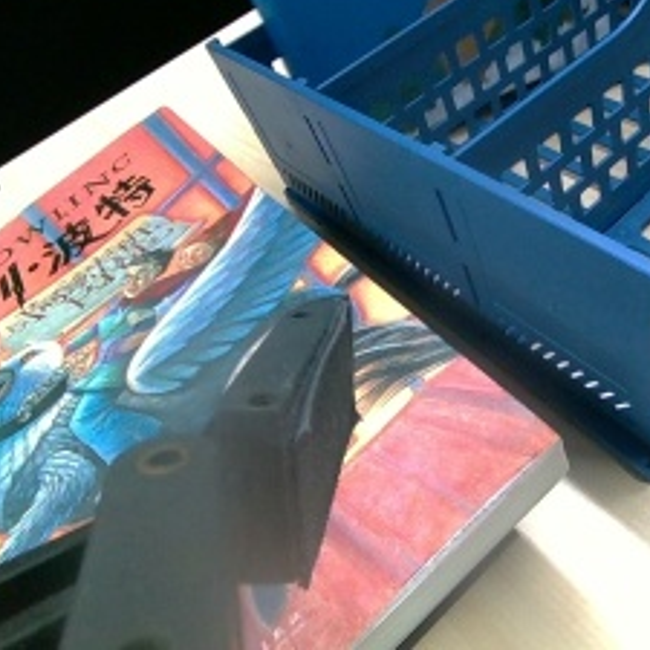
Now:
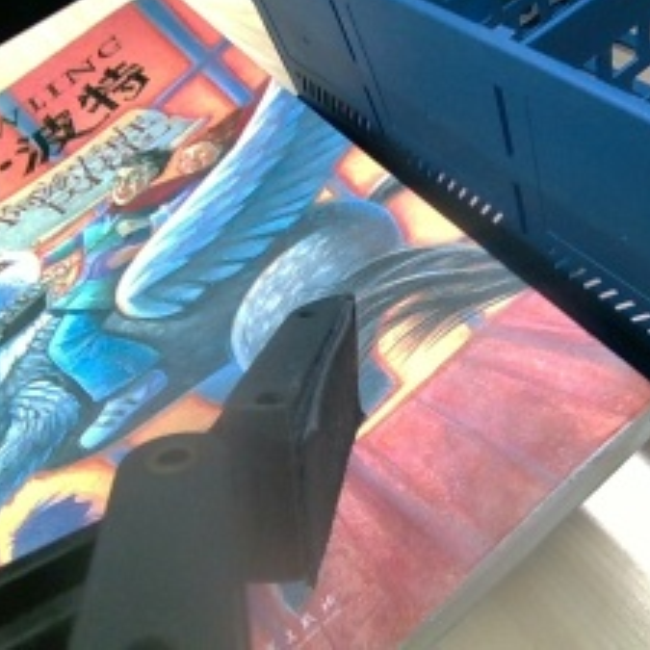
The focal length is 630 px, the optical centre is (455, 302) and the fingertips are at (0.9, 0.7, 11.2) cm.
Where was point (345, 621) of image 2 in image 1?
[308, 632]
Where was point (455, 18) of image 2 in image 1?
[398, 136]
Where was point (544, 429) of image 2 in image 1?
[467, 469]
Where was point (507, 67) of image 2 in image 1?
[441, 176]
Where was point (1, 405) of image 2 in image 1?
[30, 473]
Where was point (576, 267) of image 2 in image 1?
[521, 332]
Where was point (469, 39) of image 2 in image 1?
[411, 153]
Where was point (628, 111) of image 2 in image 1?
[527, 213]
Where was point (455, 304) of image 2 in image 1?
[400, 371]
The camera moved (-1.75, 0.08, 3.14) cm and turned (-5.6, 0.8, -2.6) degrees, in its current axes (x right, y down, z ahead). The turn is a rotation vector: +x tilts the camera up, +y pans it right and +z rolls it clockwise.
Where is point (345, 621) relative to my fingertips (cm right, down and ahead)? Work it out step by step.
Same point in image 1: (308, 632)
Lens distortion: small
Corrected for the turn = (308, 632) rotated by (5.6, -0.8, 2.6) degrees = (292, 551)
Shift in y = 551 - 621 = -70 px
Pixels from centre = 551 - 302 = 249 px
Depth = (focal length * move down - pixels from centre * move ahead) / shift = (630 * 0.08 - 249 * 3.14) / (-70) = (50.4 - 781.86) / (-70) = -731.46 / (-70) = 10.4 cm
Right of the camera = (x - centre x) * depth / focal length = (345 - 455) * 10.4 / 630 = -1.8 cm
Down from the camera = (y - centre y) * depth / focal length = (621 - 302) * 10.4 / 630 = 5.3 cm
Offset = (right, down, depth) - fingertips = (-1.8, 5.3, 10.4) - (0.9, 0.7, 11.2) = (-2.7, 4.6, -0.8) cm
Is that point where the fingertips would close? no
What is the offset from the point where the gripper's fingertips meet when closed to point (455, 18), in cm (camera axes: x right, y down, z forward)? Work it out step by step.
Same point in image 1: (398, 136)
Lens distortion: small
Corrected for the turn = (398, 136) rotated by (5.6, -0.8, 2.6) degrees = (396, 65)
Shift in x = 396 - 455 = -59 px
Pixels from centre = 396 - 455 = -59 px
Depth = (focal length * move right - pixels from centre * move ahead) / shift = (630 * (-1.75) - (-59) * 3.14) / (-59) = (-1102.5 - (-185.26)) / (-59) = -917.24 / (-59) = 15.5 cm
Right of the camera = (x - centre x) * depth / focal length = (455 - 455) * 15.5 / 630 = 0.0 cm
Down from the camera = (y - centre y) * depth / focal length = (18 - 302) * 15.5 / 630 = -7.0 cm
Offset = (right, down, depth) - fingertips = (0.0, -7.0, 15.5) - (0.9, 0.7, 11.2) = (-0.9, -7.7, 4.3) cm
Is that point where the fingertips would close? no
